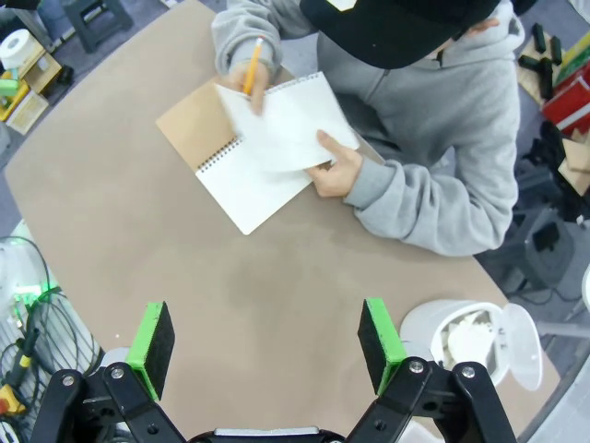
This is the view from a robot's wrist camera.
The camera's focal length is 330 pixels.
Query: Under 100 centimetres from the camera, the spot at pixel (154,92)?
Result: yes
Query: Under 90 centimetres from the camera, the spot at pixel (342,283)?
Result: yes
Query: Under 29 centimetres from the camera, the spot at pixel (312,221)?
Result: no
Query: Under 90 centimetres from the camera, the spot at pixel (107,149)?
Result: yes
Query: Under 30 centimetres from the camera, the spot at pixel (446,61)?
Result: no
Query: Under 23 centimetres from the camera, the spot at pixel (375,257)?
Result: no
